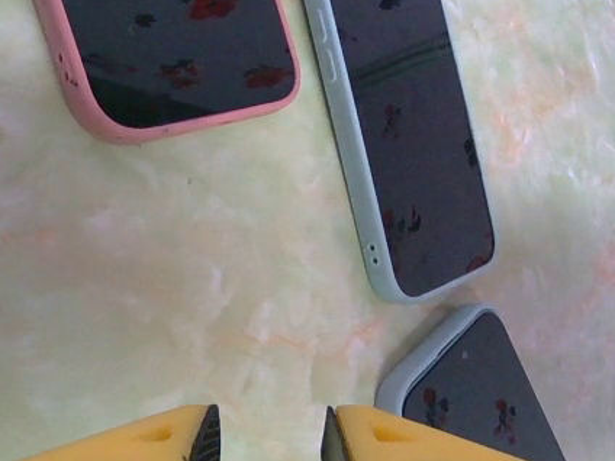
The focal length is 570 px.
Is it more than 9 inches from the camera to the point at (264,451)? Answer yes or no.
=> no
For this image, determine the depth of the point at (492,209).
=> 9.6 inches
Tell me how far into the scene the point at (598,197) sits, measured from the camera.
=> 13.9 inches
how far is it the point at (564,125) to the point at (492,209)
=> 5.0 inches
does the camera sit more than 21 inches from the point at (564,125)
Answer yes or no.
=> no
